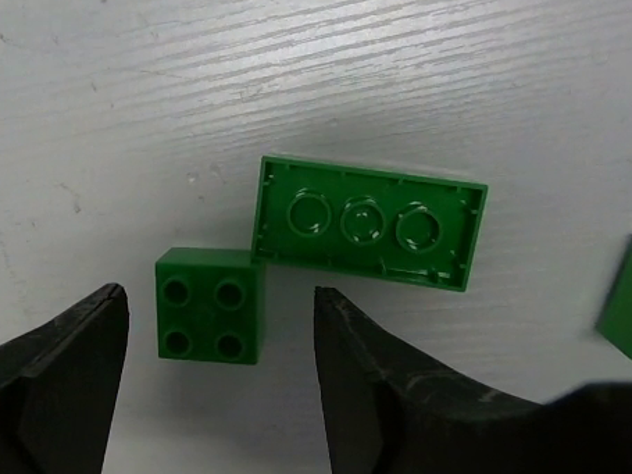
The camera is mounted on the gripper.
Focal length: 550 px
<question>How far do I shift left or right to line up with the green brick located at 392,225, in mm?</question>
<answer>Right 51 millimeters.</answer>
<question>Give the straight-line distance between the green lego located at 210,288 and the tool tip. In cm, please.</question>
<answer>1.3 centimeters.</answer>
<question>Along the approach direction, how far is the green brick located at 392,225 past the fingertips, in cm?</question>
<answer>2.3 centimeters.</answer>
